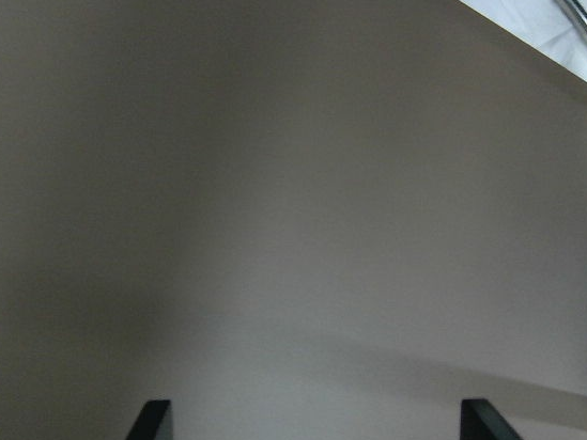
(1) What distance is pixel (x=53, y=312) from the camera at, in centimeters? No need to be exact.
Solution: 31
(2) In this picture, how far from the camera is pixel (x=202, y=111), in centimeters? No need to be exact.
Solution: 36
(3) If I'm looking through this camera, how far away is pixel (x=396, y=333), in centimeters? No need to be exact.
Solution: 41
(4) From the camera's point of view, is pixel (x=48, y=425) more than 10 cm away? Yes or no?
Solution: yes
